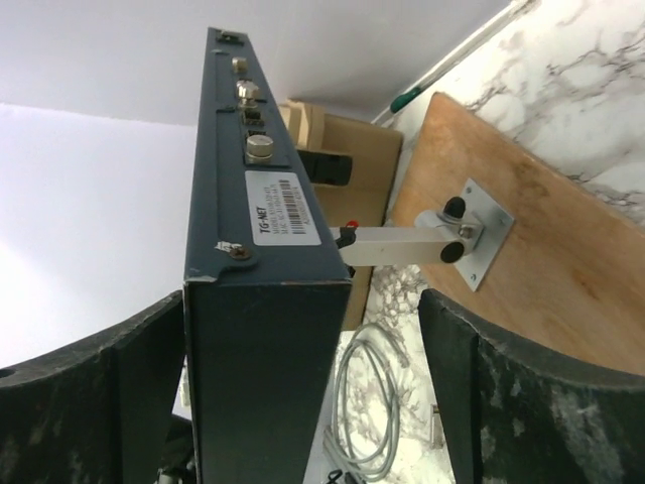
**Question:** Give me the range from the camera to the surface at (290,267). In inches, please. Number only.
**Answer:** 4.2

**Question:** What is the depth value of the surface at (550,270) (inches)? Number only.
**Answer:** 14.0

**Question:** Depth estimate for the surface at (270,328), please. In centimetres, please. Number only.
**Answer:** 10.8

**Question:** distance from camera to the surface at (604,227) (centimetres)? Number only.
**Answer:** 31.0

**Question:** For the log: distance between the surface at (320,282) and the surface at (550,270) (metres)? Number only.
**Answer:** 0.326

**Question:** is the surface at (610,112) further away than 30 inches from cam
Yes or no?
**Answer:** no

